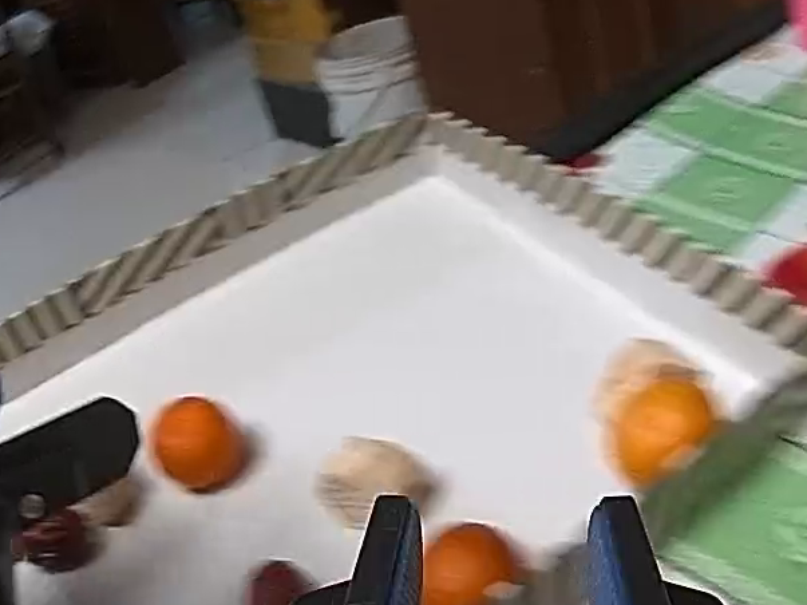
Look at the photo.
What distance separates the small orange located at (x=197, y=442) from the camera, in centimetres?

25.3

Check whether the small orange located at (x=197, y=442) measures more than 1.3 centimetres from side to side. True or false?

true

